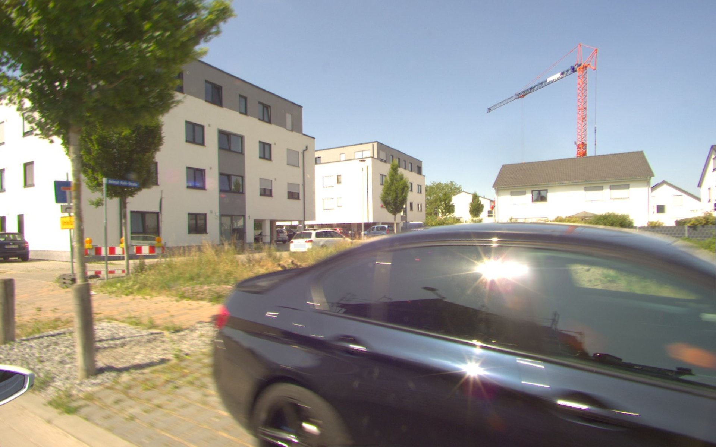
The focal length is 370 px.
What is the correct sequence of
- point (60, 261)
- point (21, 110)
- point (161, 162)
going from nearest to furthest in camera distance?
point (21, 110) → point (60, 261) → point (161, 162)

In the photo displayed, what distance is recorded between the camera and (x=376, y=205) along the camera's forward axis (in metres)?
46.2

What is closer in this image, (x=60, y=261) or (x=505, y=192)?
(x=60, y=261)

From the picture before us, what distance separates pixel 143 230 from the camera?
69.0 ft

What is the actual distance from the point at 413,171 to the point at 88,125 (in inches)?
2145

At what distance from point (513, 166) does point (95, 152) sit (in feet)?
147

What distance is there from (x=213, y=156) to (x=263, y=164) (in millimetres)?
4737

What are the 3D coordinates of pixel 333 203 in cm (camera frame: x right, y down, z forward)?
(-321, -333, 4799)

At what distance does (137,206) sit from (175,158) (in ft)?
12.5

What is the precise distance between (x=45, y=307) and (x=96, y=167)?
5.94 m

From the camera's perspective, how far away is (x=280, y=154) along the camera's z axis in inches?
1215

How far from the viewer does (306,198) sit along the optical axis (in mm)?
33837

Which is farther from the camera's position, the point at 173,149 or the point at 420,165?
the point at 420,165

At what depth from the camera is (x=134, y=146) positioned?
37.0 ft

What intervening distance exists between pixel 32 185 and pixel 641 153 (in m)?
52.9

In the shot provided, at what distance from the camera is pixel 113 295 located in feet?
27.3

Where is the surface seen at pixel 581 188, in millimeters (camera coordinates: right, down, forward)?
(22678, -4096, 37234)

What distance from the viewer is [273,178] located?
3011cm

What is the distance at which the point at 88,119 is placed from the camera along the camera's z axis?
14.7 feet

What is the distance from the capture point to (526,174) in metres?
42.4

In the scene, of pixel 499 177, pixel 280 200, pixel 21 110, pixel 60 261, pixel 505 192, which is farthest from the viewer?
pixel 499 177

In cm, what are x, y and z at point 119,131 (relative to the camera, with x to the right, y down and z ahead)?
(-320, -128, 491)

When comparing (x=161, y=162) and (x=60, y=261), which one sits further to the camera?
(x=161, y=162)
